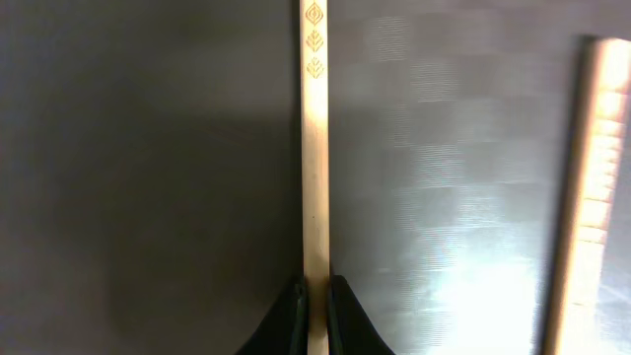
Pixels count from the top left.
pixel (353, 75) z-depth - 9.3 cm
pixel (306, 127) observed depth - 9.2 cm
pixel (429, 92) depth value - 9.2 cm
pixel (138, 293) distance to camera - 10.1 cm
